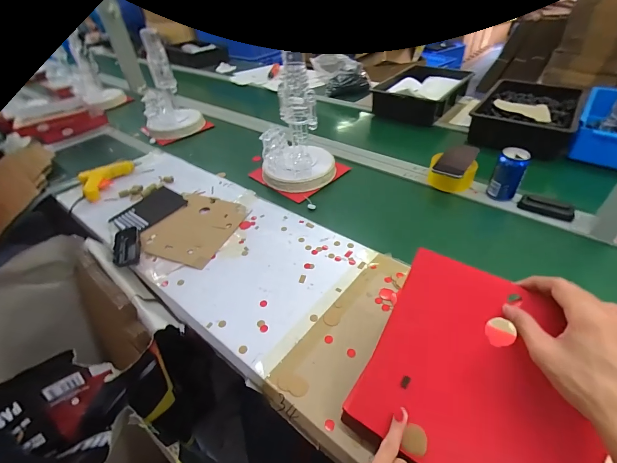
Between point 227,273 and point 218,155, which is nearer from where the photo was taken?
point 227,273

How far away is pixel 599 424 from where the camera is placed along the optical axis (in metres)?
0.24

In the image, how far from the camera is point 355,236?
0.81 meters

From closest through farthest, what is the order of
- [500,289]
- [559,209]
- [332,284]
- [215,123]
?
[500,289] → [332,284] → [559,209] → [215,123]

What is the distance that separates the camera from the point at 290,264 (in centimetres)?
65.0

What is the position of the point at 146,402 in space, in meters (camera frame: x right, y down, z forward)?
(-0.291, 0.307, 0.561)

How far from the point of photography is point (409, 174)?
88.8 cm

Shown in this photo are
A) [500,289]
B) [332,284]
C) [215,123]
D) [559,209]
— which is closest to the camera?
[500,289]

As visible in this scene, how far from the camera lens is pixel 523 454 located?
304 millimetres

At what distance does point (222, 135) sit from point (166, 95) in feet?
0.81

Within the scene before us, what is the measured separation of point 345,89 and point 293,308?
3.799 feet

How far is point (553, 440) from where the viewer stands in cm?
29.6

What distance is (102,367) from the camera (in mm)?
460

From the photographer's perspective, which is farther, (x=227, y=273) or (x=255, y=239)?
(x=255, y=239)

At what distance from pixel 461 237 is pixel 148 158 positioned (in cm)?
98.7

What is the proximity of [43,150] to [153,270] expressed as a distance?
1135 mm

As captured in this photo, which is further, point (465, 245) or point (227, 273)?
point (465, 245)

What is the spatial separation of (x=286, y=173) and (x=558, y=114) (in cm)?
87.5

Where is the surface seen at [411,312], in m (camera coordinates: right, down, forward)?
(0.123, 0.097, 0.373)

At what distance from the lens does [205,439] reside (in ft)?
3.42

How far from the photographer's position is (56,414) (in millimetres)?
453

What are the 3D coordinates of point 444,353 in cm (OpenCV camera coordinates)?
(15.4, 13.8, 35.3)

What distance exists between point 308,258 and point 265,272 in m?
0.10
